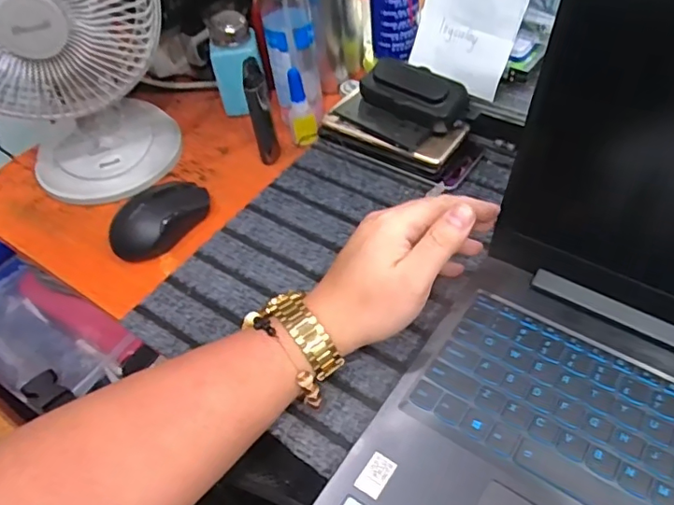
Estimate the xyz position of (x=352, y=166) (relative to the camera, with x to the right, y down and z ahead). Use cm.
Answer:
(1.7, -8.8, 56.3)

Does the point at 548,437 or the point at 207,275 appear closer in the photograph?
the point at 548,437

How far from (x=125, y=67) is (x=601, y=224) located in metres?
0.617

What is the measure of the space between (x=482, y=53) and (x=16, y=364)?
1.773ft

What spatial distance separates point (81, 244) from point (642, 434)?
1.641ft

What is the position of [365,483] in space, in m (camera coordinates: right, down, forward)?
(0.018, 0.145, 0.337)

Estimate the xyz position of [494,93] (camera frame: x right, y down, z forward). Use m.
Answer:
(0.150, -0.152, 0.523)

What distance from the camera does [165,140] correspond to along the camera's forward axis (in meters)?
0.607

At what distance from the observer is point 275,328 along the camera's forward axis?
367mm

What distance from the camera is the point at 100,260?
514 millimetres

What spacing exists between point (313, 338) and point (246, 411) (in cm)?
6.4

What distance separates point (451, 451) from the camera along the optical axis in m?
0.345

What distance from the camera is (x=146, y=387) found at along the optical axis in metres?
0.338

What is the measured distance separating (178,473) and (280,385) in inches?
3.12

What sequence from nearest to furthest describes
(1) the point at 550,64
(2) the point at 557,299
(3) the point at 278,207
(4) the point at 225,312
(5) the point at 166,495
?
(5) the point at 166,495 < (1) the point at 550,64 < (2) the point at 557,299 < (4) the point at 225,312 < (3) the point at 278,207

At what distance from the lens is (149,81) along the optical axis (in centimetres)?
70.4

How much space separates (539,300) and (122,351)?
0.398 meters

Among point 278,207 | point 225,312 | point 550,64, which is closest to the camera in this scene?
point 550,64

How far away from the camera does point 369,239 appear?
37.4 centimetres

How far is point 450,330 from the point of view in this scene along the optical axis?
0.402 meters

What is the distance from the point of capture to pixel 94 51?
0.479 meters

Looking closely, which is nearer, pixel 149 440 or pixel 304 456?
pixel 149 440

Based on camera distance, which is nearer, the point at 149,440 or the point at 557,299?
the point at 149,440
